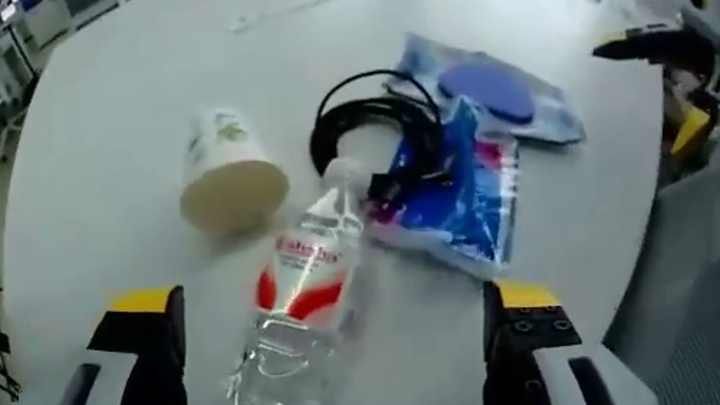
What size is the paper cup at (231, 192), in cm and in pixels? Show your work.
Real size ~ 8.0 cm
Endpoints: (191, 137), (256, 225)
Size in pixels = sqrt((256 - 191)**2 + (225 - 137)**2) = 109 px
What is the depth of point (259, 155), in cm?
19.3
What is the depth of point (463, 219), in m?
0.19
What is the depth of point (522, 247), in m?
0.19
